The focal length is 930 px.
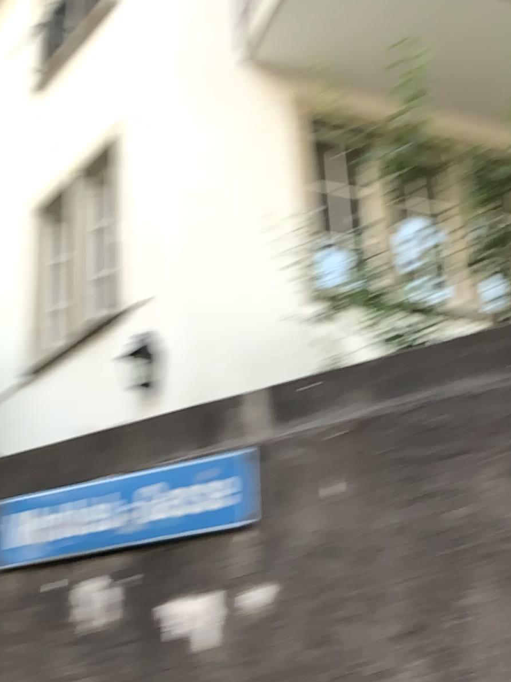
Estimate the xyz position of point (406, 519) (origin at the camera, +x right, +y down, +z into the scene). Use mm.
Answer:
(359, 425, 2170)

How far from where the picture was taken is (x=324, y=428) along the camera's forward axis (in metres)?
2.36

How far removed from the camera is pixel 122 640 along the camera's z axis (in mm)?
2426

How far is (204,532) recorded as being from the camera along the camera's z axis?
2413mm

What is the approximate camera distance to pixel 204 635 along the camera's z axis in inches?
91.1

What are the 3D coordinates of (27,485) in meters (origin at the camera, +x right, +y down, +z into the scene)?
(-0.68, 0.43, 2.78)

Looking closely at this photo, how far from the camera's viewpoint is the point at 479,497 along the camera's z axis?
211 centimetres

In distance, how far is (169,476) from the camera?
2523 mm

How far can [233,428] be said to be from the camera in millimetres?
2504

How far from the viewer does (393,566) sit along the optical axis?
2.14m

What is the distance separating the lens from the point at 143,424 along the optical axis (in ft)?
8.76
